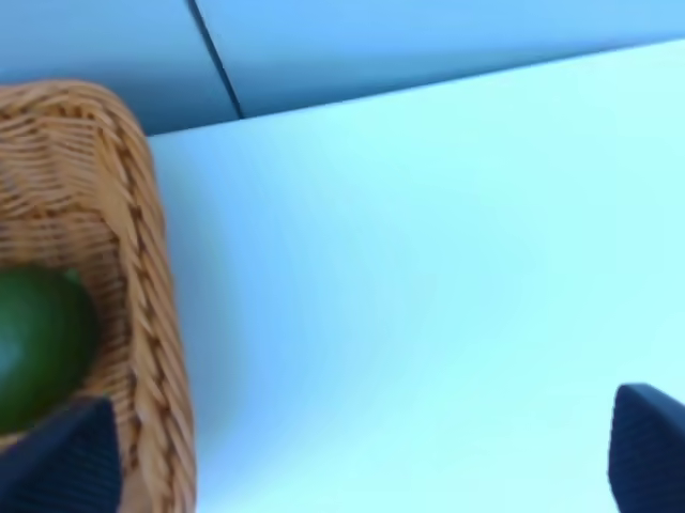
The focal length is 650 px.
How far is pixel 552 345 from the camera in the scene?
32.6 cm

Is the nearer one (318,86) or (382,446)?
(382,446)

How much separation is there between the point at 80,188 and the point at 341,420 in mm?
170

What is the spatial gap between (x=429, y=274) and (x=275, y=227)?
8.3 cm

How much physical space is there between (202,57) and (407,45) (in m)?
0.105

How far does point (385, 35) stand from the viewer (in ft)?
1.090

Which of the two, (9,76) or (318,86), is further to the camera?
(318,86)

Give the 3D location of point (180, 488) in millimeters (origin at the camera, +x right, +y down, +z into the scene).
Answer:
(-63, 89, 252)

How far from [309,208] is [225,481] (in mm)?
139

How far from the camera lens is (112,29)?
0.295 metres

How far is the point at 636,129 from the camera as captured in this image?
0.349m

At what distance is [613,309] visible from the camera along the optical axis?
1.084ft

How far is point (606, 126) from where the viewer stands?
1.145 ft

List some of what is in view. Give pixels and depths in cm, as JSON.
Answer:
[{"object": "whole avocado", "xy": [31, 343], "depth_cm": 26.5}]

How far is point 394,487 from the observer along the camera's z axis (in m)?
0.311

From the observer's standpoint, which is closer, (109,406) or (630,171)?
(109,406)

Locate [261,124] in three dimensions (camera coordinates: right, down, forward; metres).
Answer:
(-0.045, -0.071, 0.349)

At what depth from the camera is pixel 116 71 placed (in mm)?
328
